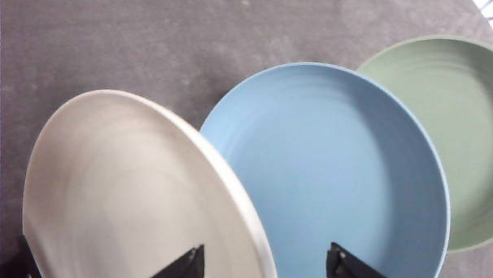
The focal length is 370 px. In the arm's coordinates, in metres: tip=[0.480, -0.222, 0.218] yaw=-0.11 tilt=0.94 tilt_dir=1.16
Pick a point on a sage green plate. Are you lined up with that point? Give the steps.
Sage green plate: pixel (460, 87)
Spot straight below the gripper: (251, 268)
Offset right in the image ~ 0.211 m
Offset up in the image ~ 0.200 m
Image right, in the arm's axes = (cos(yaw), sin(yaw)) = (cos(-0.11), sin(-0.11)) = (0.994, -0.110)
Image up, in the arm's axes = (-sin(yaw), cos(yaw)) = (0.110, 0.994)
Move = offset right * image right + offset up * image up = 0.211 * (0.994, -0.110) + 0.200 * (0.110, 0.994) = (0.232, 0.176) m
Target = tip + move = (0.480, -0.222) + (0.232, 0.176) = (0.712, -0.046) m
Length of the move = sqrt(0.232**2 + 0.176**2) = 0.291 m
Lined up (within 0.02 m)? 0.291 >= 0.02, so no
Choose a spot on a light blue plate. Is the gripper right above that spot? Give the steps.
Light blue plate: pixel (335, 164)
Spot straight below the gripper: (251, 268)
Offset right in the image ~ 0.083 m
Offset up in the image ~ 0.102 m
Image right, in the arm's axes = (cos(yaw), sin(yaw)) = (cos(-0.11), sin(-0.11)) = (0.994, -0.110)
Image up, in the arm's axes = (-sin(yaw), cos(yaw)) = (0.110, 0.994)
Move = offset right * image right + offset up * image up = 0.083 * (0.994, -0.110) + 0.102 * (0.110, 0.994) = (0.094, 0.092) m
Target = tip + move = (0.480, -0.222) + (0.094, 0.092) = (0.574, -0.130) m
Length of the move = sqrt(0.094**2 + 0.092**2) = 0.132 m
Lined up (within 0.02 m)? 0.132 >= 0.02, so no
